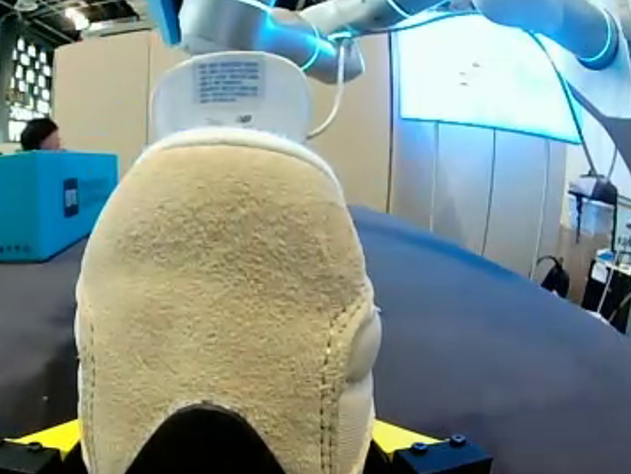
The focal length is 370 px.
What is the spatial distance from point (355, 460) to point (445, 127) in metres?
2.520

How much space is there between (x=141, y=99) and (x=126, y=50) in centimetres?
41.1

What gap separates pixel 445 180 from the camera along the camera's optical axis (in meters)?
2.387

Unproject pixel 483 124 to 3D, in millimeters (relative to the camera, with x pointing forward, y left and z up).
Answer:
(1780, -915, 602)

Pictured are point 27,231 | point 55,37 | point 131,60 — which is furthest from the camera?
point 55,37

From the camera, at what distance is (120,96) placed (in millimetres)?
2207

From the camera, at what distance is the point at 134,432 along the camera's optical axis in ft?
0.203

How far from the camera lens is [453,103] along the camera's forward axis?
1.831m

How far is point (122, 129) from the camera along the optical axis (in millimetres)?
2260

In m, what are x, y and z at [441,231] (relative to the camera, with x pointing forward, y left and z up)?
(2.444, -0.863, 0.051)

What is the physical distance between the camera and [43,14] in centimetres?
430.7

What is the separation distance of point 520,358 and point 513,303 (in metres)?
0.137

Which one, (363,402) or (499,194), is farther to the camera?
(499,194)

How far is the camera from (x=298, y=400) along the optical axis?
0.229 ft

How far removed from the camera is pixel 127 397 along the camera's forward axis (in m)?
0.063

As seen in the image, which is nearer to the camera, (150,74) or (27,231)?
(27,231)

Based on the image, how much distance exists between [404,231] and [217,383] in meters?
0.716

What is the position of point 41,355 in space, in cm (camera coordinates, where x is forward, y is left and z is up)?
(17.9, 17.0, -7.3)

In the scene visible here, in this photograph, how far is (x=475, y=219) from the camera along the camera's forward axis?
2.454m

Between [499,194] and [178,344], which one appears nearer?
[178,344]

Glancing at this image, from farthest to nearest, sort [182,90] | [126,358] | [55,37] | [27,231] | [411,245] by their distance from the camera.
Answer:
[55,37], [411,245], [27,231], [182,90], [126,358]

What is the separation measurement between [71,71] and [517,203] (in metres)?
3.348

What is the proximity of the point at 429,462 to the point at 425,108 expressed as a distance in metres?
2.066
